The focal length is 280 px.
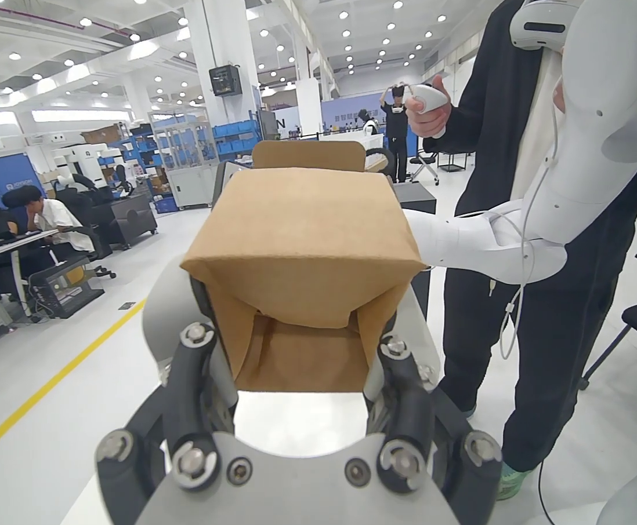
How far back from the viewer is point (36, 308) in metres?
2.22

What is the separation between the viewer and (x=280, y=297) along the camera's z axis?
108mm

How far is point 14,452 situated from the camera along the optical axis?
1110 millimetres

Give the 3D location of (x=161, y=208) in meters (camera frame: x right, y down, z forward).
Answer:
(-3.159, -1.100, 5.413)

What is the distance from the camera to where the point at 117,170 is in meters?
3.94

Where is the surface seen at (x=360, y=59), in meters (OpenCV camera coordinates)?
(1.014, -4.906, 6.837)

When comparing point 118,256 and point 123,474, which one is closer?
point 123,474

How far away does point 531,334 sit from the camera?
64.7 centimetres

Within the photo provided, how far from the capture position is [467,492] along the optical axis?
6.2cm

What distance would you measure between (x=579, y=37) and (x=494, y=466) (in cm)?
35.5

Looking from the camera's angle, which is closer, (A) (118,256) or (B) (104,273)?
(B) (104,273)

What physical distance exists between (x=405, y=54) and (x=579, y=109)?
836.0 cm

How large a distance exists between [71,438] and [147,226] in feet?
11.32

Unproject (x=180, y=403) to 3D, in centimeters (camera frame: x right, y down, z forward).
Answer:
(-3.5, 3.6, 6.7)

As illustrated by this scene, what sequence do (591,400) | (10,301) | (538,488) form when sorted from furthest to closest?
(10,301) > (591,400) > (538,488)

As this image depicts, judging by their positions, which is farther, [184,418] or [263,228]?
[263,228]

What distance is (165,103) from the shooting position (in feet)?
20.97

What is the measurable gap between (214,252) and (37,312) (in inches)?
131.36

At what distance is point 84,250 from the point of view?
8.578 ft

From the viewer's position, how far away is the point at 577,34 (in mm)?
238

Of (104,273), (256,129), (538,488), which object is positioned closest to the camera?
(538,488)

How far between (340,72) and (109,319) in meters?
7.44

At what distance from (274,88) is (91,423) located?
760.7 centimetres
